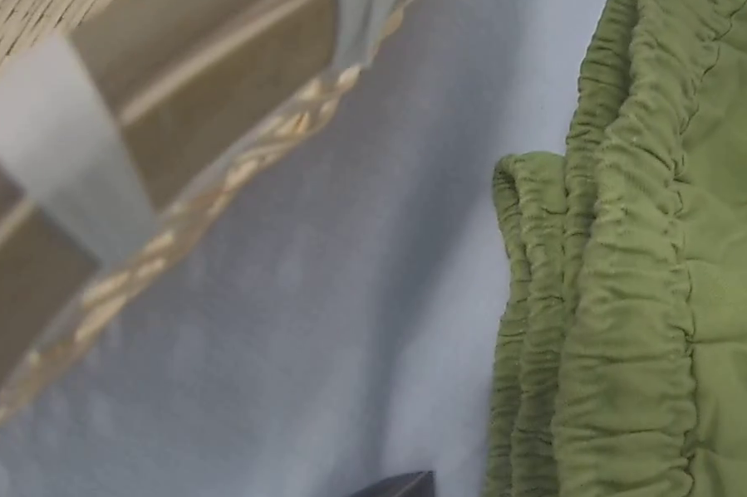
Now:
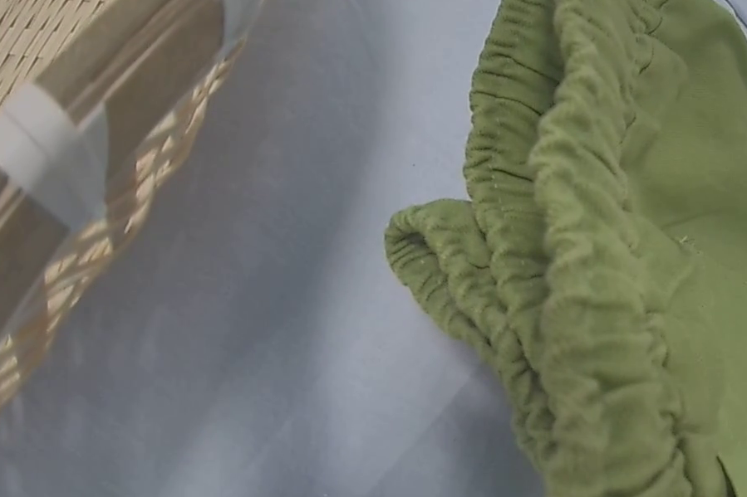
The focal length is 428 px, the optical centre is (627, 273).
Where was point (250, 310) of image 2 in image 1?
[402, 227]
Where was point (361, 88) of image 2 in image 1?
[500, 30]
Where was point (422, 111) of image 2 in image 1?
[555, 59]
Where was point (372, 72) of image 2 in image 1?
[508, 17]
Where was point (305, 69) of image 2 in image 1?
[447, 6]
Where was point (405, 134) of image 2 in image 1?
[541, 78]
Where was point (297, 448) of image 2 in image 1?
[445, 368]
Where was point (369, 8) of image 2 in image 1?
out of view
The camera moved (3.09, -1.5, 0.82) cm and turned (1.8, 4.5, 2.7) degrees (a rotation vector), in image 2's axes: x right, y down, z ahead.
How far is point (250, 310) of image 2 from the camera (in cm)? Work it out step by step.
Same point in image 1: (402, 227)
Lens distortion: too large to triangulate
Depth ≈ 8.5 cm
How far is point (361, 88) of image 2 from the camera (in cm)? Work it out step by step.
Same point in image 1: (500, 30)
Lens distortion: too large to triangulate
Depth ≈ 12.2 cm
